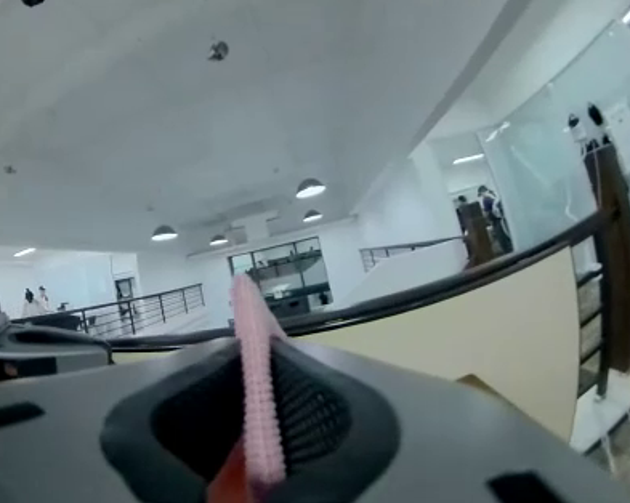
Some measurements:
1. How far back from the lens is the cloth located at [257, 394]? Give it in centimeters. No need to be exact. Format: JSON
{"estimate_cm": 9}
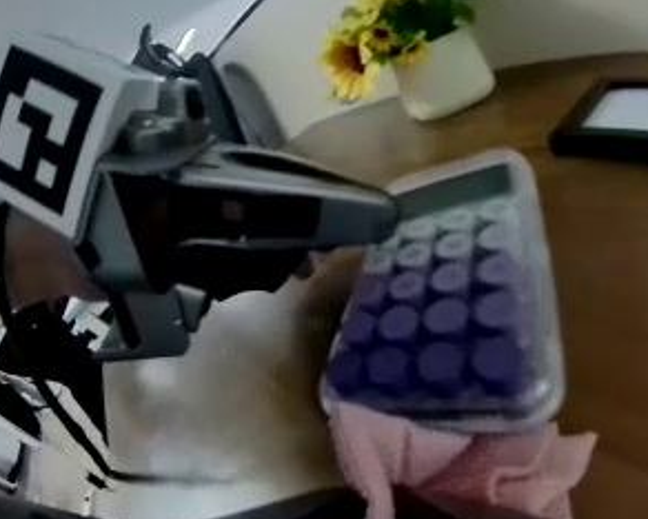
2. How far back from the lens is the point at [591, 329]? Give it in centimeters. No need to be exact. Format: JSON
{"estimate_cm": 10}
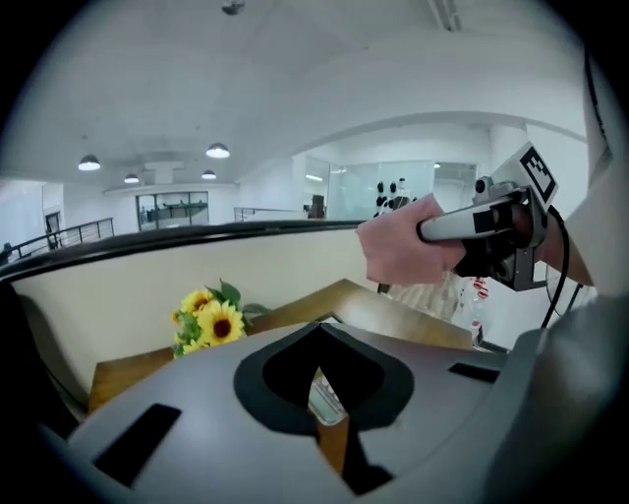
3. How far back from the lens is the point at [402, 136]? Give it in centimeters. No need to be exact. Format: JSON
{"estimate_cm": 260}
